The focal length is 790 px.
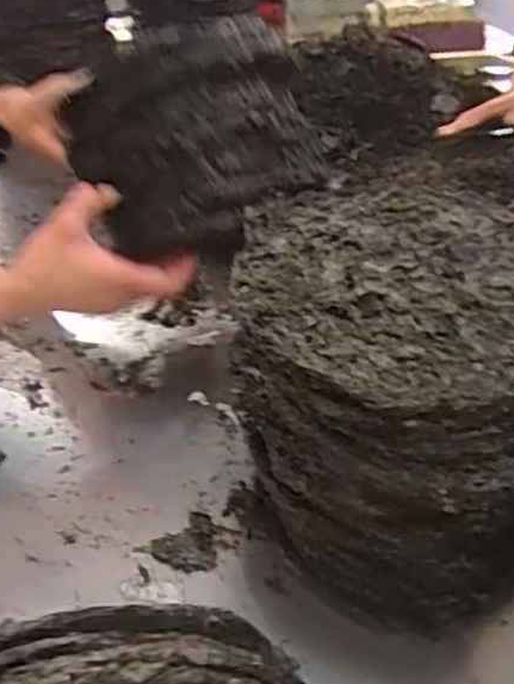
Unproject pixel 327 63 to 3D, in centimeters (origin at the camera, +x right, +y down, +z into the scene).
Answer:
(10.0, -39.3, 112.3)

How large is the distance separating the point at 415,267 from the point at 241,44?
261 mm

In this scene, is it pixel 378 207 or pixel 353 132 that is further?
pixel 353 132

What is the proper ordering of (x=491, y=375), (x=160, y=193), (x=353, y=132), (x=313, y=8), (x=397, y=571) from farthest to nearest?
(x=313, y=8)
(x=353, y=132)
(x=160, y=193)
(x=397, y=571)
(x=491, y=375)

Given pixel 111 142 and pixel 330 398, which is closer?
pixel 330 398

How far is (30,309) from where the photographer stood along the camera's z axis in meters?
0.62

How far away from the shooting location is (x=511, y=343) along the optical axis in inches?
16.74

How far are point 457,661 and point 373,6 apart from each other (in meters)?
1.26

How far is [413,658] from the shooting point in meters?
0.52

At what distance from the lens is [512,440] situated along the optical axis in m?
0.41

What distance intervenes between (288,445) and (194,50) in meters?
0.33

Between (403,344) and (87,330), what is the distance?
16.63 inches

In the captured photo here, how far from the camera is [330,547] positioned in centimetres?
52.9

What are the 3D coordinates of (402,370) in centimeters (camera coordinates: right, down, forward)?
(7.7, 1.5, 41.5)

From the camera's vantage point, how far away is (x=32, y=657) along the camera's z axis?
0.775ft

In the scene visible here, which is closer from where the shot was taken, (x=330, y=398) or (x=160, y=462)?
(x=330, y=398)

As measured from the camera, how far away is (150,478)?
63.5 centimetres

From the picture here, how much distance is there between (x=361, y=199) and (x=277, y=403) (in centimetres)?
15.3

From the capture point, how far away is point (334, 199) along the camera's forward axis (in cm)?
52.1

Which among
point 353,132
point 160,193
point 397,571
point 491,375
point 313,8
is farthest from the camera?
point 313,8

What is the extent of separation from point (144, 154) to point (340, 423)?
0.30 meters

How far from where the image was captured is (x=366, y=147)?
1.11 metres

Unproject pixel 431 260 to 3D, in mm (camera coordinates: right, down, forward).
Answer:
(106, -50, 478)
